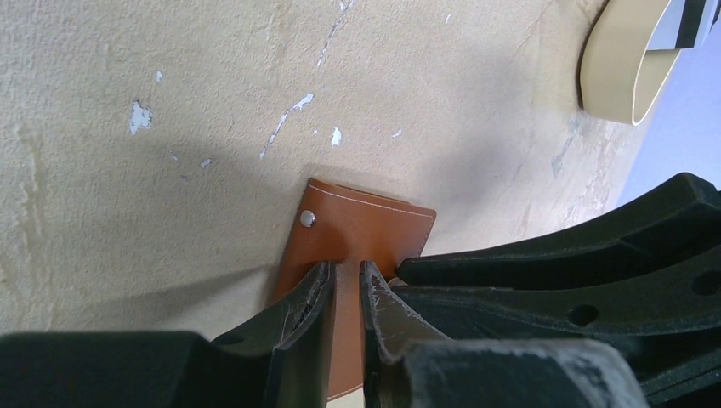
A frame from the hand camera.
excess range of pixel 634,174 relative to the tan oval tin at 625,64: 334 millimeters
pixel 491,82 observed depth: 215 millimeters
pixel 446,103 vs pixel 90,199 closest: pixel 90,199
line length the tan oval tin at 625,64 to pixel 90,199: 329 millimeters
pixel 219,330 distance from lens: 143 millimeters
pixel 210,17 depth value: 103 millimeters
